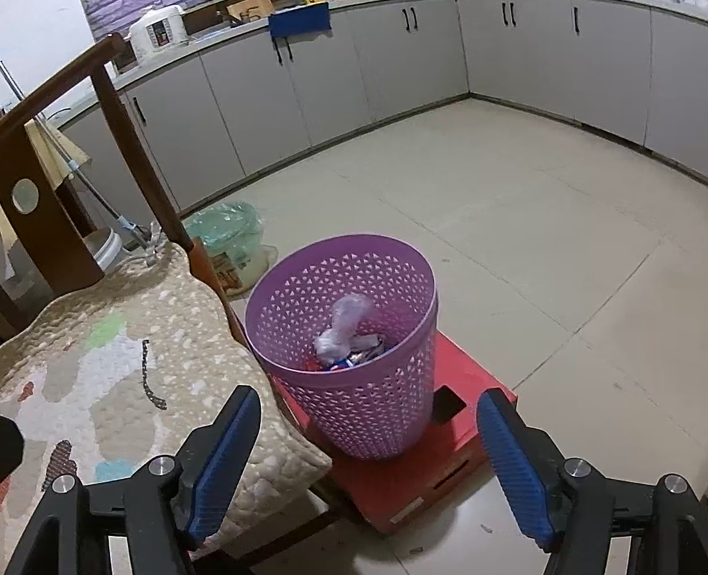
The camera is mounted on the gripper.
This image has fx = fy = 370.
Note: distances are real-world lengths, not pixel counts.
Between the point at [484, 259] and the point at [443, 321], the distance is 257 millimetres.
From the camera's viewpoint, the farther of the point at [359, 473] and the point at [633, 338] is the point at [633, 338].
The estimated depth of the point at [405, 531] from the camera is 538 millimetres.
The distance from the point at [405, 531] to the point at [262, 267] is 867 millimetres.
